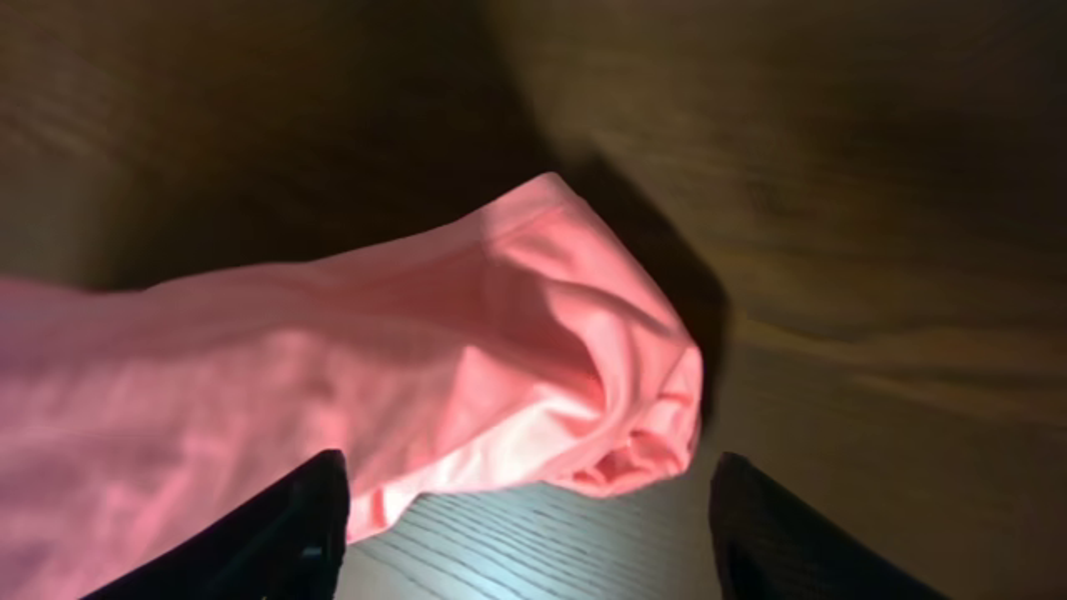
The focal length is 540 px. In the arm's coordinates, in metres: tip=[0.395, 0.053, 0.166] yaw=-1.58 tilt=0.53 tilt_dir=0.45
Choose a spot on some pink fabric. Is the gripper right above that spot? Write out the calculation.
Pink fabric: pixel (472, 352)
Spot straight below the gripper: (604, 402)
Offset right in the image: about -0.047 m
Offset up in the image: about 0.019 m
Image right, in the arm's axes = (cos(yaw), sin(yaw)) = (cos(-1.58), sin(-1.58)) = (-0.009, -1.000)
Image up, in the arm's axes = (-sin(yaw), cos(yaw)) = (1.000, -0.009)
Move = offset right * image right + offset up * image up = -0.047 * (-0.009, -1.000) + 0.019 * (1.000, -0.009) = (0.019, 0.047) m
Target = tip + move = (0.395, 0.053) + (0.019, 0.047) = (0.414, 0.100) m
Distance to move = sqrt(0.019^2 + 0.047^2) = 0.051 m
Lined up (within 0.02 m)? 0.051 >= 0.02, so no
